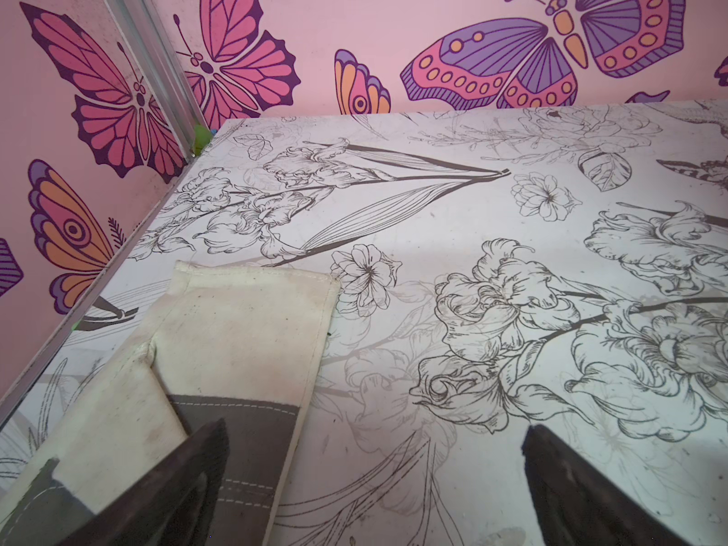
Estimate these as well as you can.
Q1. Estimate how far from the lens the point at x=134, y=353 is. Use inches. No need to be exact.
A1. Around 8 in

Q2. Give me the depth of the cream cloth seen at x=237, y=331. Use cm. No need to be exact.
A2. Around 20 cm

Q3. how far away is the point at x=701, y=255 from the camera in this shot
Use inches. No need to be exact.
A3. Around 8 in

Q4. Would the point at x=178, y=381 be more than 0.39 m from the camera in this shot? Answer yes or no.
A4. No

